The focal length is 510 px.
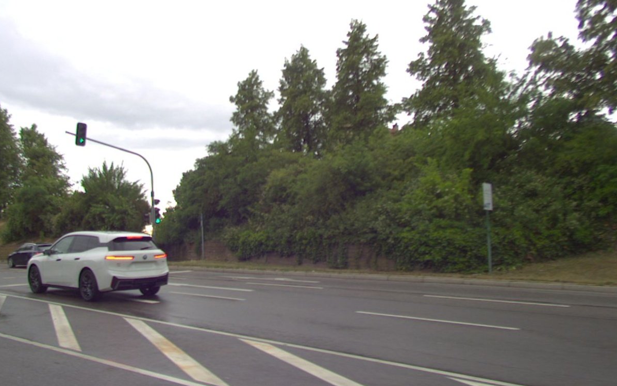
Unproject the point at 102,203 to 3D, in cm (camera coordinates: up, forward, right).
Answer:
(-67, 3584, -1493)

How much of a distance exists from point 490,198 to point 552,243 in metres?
2.35

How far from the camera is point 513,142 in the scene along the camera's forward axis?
21551mm

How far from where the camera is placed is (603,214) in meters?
17.6

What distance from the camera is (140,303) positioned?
11.6m

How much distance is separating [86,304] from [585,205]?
1590 cm

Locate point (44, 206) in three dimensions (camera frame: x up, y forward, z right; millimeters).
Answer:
(-992, 40765, -22151)

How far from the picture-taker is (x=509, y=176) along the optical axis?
19.8 m

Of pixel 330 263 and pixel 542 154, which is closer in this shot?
pixel 542 154

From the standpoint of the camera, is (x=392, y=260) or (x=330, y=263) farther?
(x=330, y=263)

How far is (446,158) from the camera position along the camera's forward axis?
21138mm

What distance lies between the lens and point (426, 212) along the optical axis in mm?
18450

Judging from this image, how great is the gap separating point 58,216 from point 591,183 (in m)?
37.6

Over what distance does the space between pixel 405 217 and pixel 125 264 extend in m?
10.7

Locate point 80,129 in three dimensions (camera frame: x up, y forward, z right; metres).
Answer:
(2.89, 23.08, -10.64)

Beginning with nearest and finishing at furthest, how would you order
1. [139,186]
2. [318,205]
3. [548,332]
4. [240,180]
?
[548,332] < [318,205] < [240,180] < [139,186]

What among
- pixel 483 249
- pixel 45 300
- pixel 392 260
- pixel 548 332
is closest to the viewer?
pixel 548 332

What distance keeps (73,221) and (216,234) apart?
16239mm

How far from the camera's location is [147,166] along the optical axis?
26.5 meters

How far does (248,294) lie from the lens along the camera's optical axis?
13.4 metres

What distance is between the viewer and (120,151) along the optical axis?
82.6ft

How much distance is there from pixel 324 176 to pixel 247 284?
6.57 metres

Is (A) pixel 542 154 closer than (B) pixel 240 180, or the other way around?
(A) pixel 542 154
